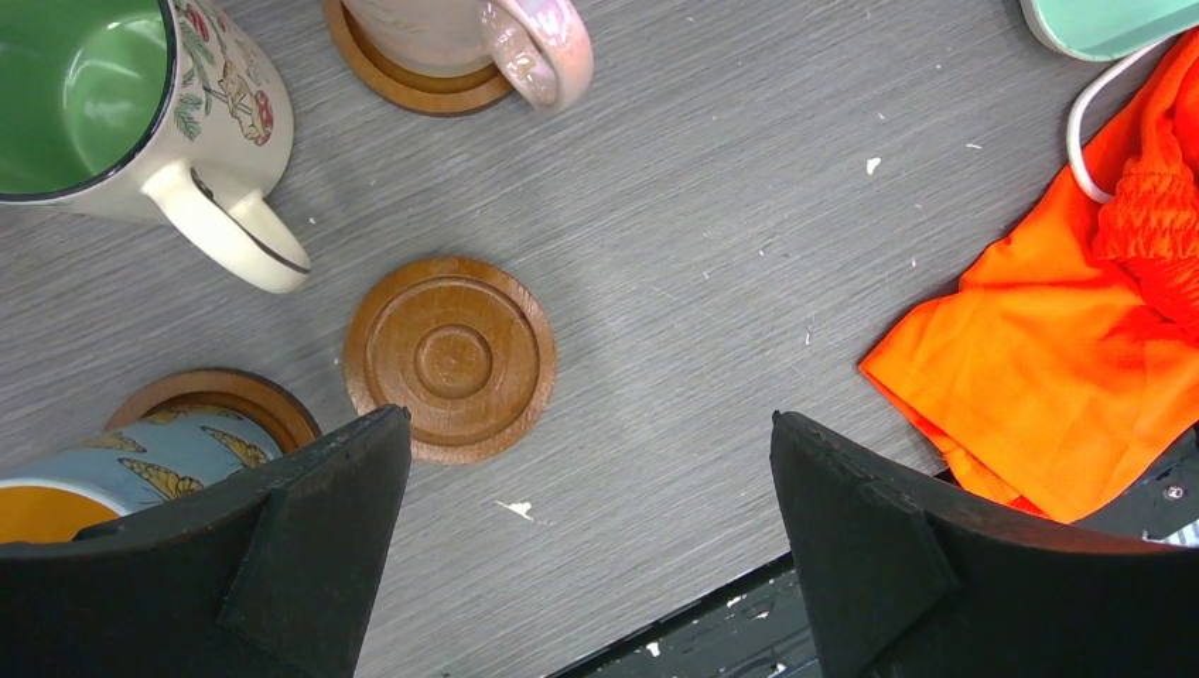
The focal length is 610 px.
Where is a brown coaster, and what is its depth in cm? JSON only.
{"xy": [451, 356], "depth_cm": 32.2}
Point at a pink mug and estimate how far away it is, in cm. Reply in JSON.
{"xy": [443, 38], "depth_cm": 24.7}
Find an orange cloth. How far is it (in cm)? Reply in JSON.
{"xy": [1038, 370], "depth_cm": 35.1}
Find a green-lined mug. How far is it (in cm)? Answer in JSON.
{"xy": [197, 154], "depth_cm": 22.0}
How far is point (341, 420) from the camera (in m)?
0.323
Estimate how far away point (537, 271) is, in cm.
32.9
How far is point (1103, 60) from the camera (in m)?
0.342
